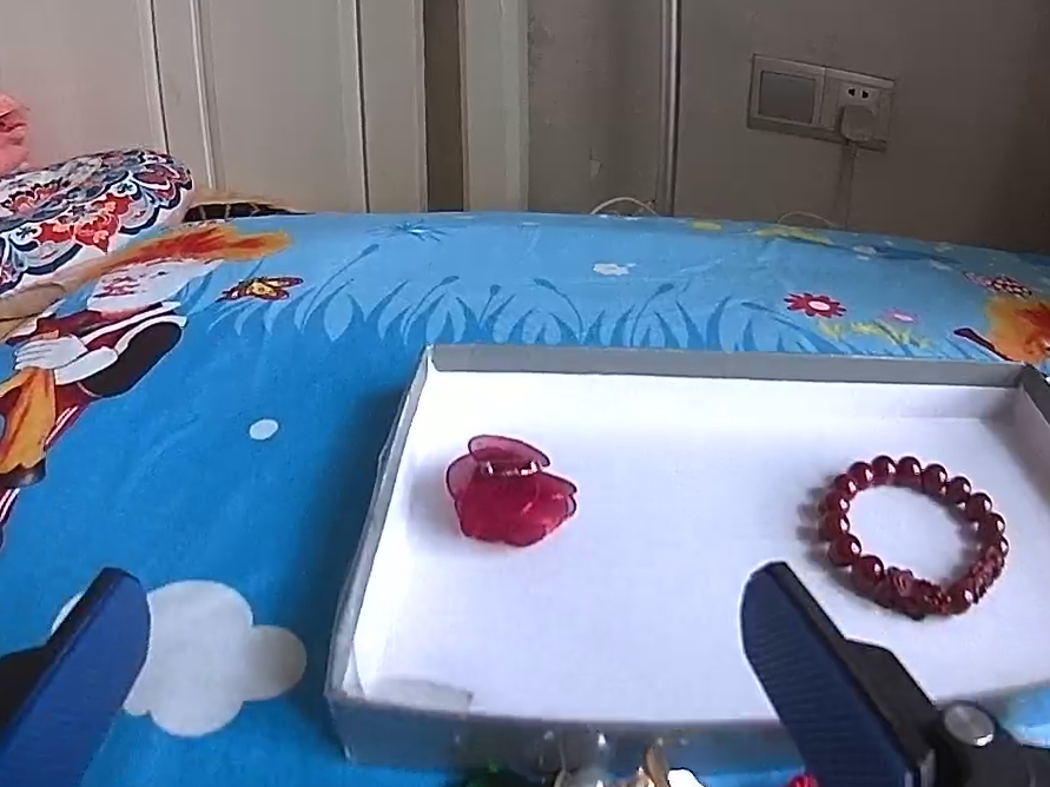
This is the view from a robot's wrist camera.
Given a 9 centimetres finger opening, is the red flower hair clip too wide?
no
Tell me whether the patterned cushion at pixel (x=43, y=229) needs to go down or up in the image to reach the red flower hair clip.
down
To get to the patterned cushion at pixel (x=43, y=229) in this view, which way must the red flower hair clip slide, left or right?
left
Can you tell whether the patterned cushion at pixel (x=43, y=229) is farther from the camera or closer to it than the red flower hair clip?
farther
